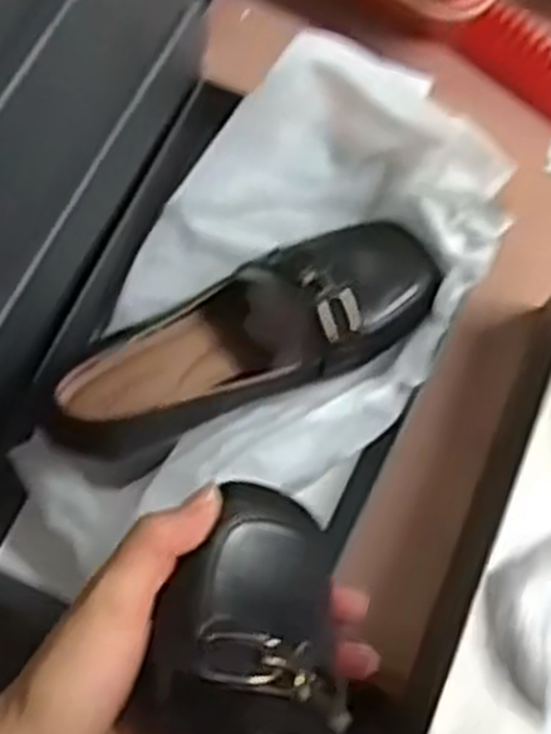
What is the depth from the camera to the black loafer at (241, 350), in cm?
50.9
